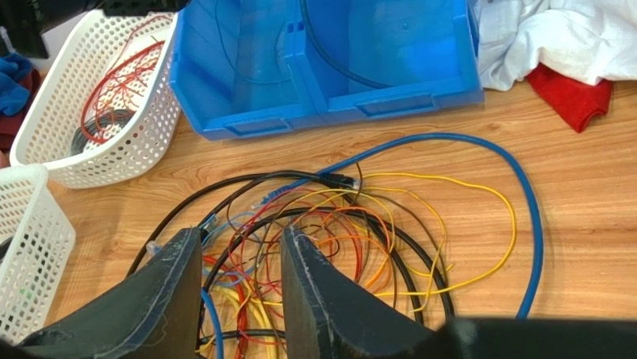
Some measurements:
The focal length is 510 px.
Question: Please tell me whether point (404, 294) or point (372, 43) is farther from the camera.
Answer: point (372, 43)

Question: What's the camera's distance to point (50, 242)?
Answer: approximately 56.3 centimetres

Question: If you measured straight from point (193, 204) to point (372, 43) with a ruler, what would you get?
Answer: approximately 27.0 centimetres

